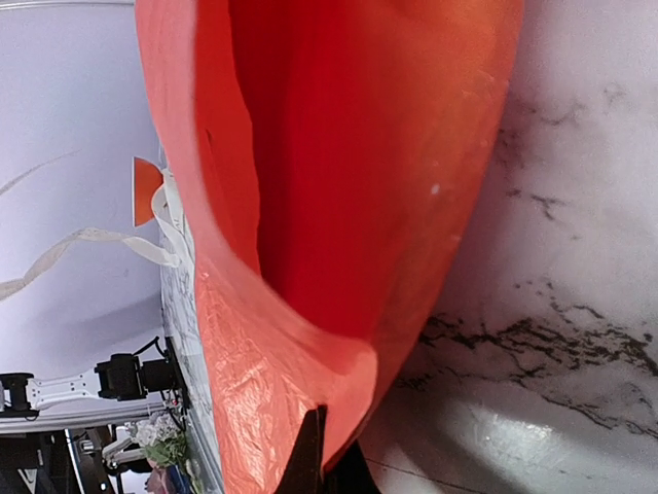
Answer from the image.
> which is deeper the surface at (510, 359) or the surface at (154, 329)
the surface at (154, 329)
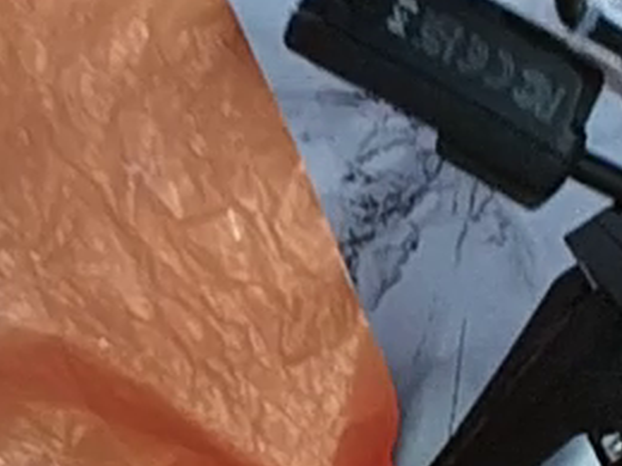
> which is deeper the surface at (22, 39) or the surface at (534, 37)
the surface at (22, 39)
